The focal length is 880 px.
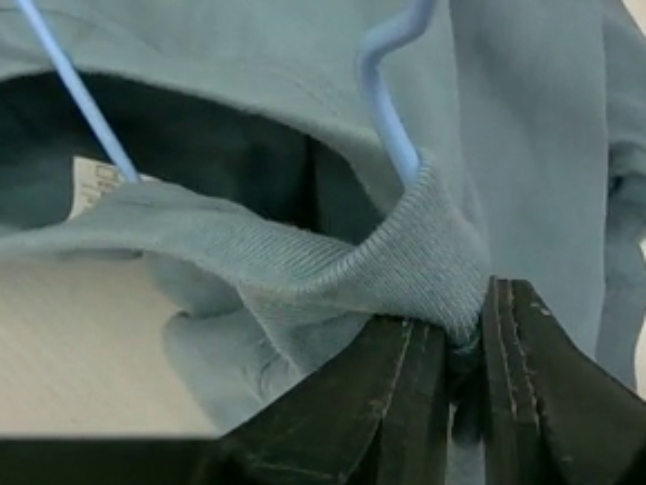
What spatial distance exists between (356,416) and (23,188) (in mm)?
212

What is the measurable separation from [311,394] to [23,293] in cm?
26.3

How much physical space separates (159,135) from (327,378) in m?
0.188

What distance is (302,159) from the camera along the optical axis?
274 mm

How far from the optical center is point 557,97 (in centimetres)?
29.1

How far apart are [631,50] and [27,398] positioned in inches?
10.49

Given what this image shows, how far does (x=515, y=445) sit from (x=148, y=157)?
21.3cm

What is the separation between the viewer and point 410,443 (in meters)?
0.083

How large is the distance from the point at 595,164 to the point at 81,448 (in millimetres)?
275

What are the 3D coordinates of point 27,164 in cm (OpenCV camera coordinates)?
(-8.6, -2.4, 27.6)

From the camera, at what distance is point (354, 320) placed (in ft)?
0.401

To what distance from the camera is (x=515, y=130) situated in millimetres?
284

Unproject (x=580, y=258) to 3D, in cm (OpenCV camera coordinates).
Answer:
(8.4, 0.5, 28.1)

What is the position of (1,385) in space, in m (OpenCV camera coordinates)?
(-0.109, 0.048, 0.329)

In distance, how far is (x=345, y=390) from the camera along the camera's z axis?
9.4cm

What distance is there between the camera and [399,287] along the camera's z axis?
114mm

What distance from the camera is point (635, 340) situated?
365 mm

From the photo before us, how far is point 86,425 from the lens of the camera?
33.2 centimetres
